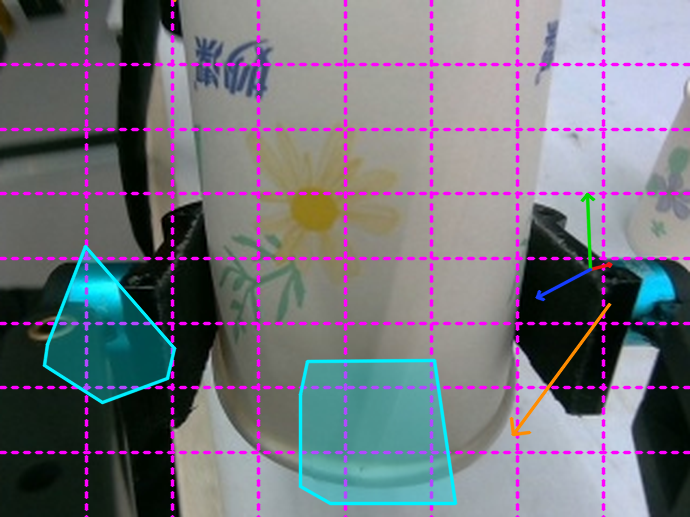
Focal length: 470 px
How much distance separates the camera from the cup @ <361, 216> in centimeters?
7.1
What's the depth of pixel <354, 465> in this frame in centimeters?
8.6
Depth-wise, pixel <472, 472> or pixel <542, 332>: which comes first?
pixel <542, 332>
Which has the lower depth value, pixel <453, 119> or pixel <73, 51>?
pixel <453, 119>
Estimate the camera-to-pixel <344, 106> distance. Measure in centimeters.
6.4
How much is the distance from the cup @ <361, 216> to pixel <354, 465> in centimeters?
4.7
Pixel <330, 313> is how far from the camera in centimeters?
7.7
